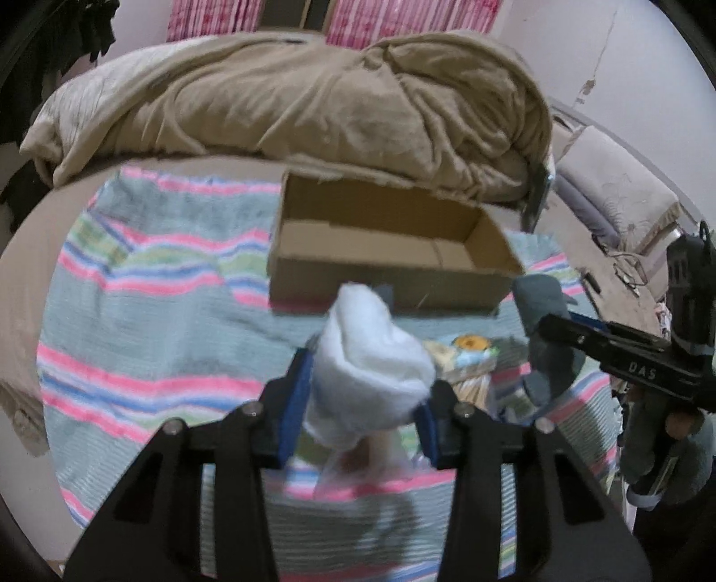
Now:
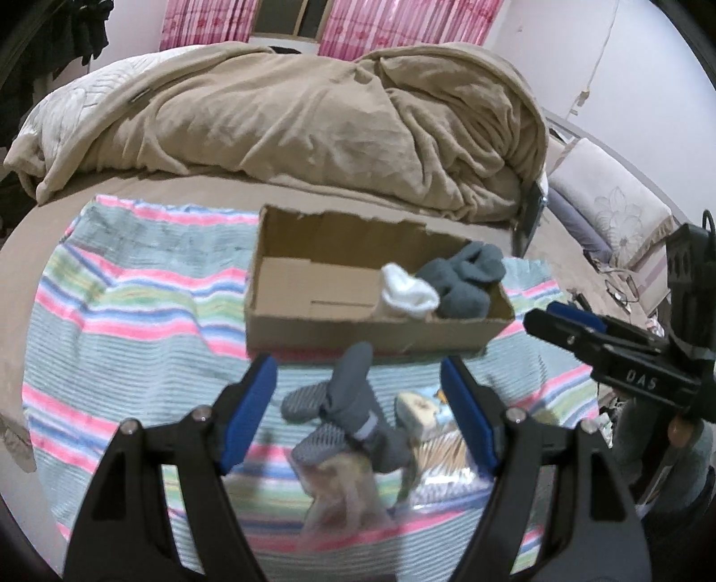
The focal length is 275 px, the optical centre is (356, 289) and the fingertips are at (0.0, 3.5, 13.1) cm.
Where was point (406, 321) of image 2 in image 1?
[423, 266]
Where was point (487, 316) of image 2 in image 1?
[498, 268]
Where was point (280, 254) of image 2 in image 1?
[301, 217]
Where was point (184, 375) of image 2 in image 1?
[207, 325]
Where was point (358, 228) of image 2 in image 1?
[374, 193]
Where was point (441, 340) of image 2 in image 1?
[454, 296]
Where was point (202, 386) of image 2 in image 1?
[226, 334]
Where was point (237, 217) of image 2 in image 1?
[259, 187]
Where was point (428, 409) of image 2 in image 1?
[447, 353]
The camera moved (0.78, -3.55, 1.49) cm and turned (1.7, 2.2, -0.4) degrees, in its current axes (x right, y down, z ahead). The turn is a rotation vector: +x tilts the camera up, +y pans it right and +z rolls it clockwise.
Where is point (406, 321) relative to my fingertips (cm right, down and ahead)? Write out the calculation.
Match in image 1: (423, 266)
Lens distortion: small
Corrected for the turn = (423, 266) rotated by (-1.7, -2.2, 0.4) degrees = (412, 275)
Parallax in y = 275 - 321 = -46 px
Pixels from centre = 275 - 289 = -14 px
Depth = (focal length × move down - pixels from centre × move ahead) / parallax = (275 × (-3.55) - (-14) × 1.49) / (-46) = (-976.25 - (-20.86)) / (-46) = -955.39 / (-46) = 20.8 cm
Right of the camera = (x - centre x) × depth / focal length = (406 - 356) × 20.8 / 275 = 3.8 cm
Down from the camera = (y - centre y) × depth / focal length = (321 - 289) × 20.8 / 275 = 2.4 cm
Offset = (right, down, depth) - fingertips = (3.8, 2.4, 20.8) - (0.0, 3.5, 13.1) = (3.8, -1.1, 7.7) cm
If I closed now, would that point be between the fingertips? no
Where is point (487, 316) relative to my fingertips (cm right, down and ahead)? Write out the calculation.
Match in image 1: (498, 268)
Lens distortion: too large to triangulate
Estimated depth ≈ 28.6 cm
Right of the camera ≈ 15.0 cm
Down from the camera ≈ 3.1 cm
Offset = (right, down, depth) - fingertips = (15.0, 3.1, 28.6) - (0.0, 3.5, 13.1) = (15.0, -0.4, 15.5) cm
If I closed now, would that point be between the fingertips? no
